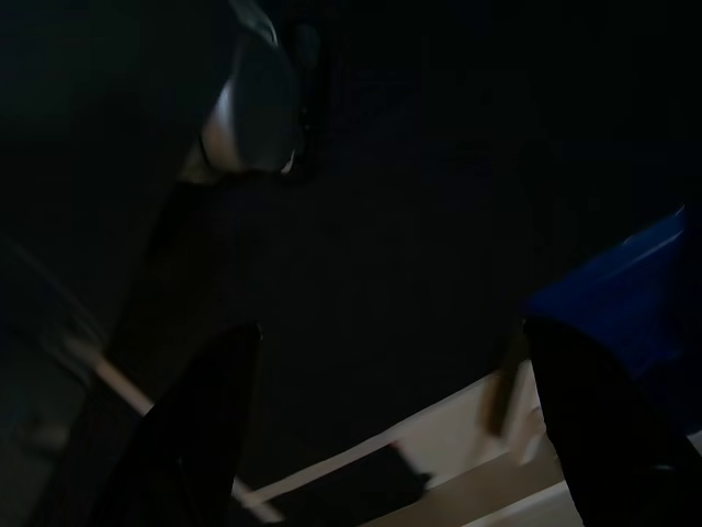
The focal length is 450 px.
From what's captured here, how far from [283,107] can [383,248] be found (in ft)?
1.15

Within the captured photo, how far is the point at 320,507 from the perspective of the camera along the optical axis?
0.84 m

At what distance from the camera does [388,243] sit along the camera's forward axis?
61.8cm

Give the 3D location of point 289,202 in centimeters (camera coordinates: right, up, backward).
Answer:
(-8.8, 7.7, -61.2)

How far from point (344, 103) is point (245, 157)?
13.55 inches

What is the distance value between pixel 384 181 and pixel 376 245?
9.2 cm

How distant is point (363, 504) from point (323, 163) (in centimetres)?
64.1

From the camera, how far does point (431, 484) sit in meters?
0.80

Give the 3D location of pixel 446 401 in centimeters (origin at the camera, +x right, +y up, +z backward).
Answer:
(15.4, -23.2, -71.7)

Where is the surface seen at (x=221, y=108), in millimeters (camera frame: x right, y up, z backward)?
(-62, 71, -208)

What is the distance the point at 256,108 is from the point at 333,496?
0.80m

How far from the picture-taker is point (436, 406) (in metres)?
0.73

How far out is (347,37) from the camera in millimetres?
525

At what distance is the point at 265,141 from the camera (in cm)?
26.5

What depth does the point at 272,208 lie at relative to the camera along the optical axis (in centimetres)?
61.9

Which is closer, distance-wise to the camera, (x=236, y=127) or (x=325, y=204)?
(x=236, y=127)

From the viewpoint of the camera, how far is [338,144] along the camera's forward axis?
57.2cm

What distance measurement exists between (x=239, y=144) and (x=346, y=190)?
36.9 centimetres

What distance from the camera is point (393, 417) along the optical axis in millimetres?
777
